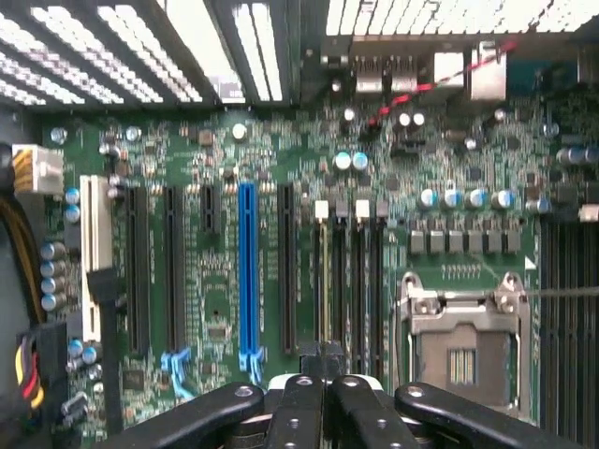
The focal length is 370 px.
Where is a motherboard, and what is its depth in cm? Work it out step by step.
Location: (260, 234)
Opposite edges: (46, 280), (538, 260)
Size in the image = sqrt((538 - 46)**2 + (280 - 260)**2) = 492 px
True size ~ 26.8 cm
Depth = focal length * true size / size in the image = 370 * 26.8 / 492 = 20.2 cm
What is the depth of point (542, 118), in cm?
20.1
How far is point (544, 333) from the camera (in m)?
0.201
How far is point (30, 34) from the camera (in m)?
0.121
